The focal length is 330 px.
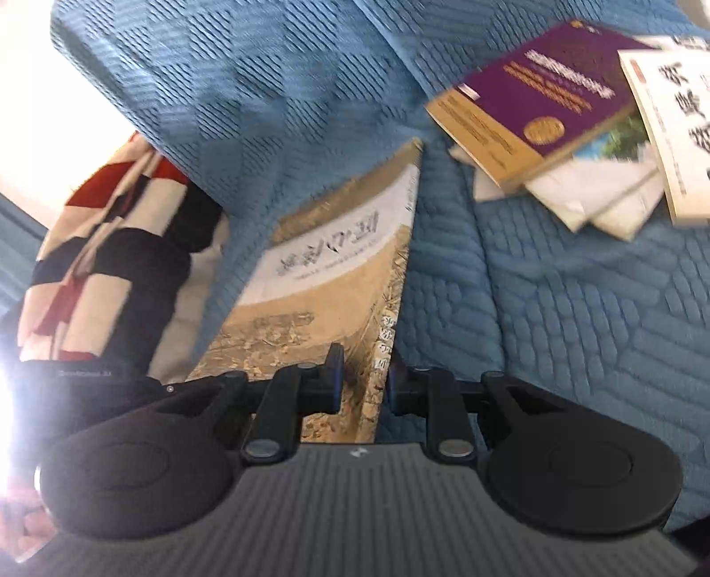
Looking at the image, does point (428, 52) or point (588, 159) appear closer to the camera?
point (588, 159)

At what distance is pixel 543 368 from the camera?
0.14 metres

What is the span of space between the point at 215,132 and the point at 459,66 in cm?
31.7

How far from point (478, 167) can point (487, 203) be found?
3.7 cm

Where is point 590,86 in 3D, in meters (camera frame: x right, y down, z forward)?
(0.175, -0.147, 0.171)

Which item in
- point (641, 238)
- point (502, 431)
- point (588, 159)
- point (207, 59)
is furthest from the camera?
point (207, 59)

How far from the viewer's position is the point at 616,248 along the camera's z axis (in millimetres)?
136

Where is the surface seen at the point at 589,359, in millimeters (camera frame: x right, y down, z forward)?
(110, 39, 127)

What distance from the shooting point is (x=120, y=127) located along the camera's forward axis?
1.20 meters

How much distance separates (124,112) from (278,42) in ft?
0.84

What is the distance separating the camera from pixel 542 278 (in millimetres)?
161

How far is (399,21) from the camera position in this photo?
227mm

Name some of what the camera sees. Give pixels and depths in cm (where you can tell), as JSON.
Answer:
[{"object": "purple book", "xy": [537, 102], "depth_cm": 19.9}, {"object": "blue back cushion", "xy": [249, 111], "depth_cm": 36.2}, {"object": "white title band", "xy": [317, 260]}, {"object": "sofa seat", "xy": [577, 311], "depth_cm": 14.0}]

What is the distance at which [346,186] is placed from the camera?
0.32 meters

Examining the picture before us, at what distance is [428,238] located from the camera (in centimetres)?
22.7

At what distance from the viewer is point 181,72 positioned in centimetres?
30.4

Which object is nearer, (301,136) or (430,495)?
(430,495)

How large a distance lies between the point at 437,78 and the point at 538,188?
0.17m
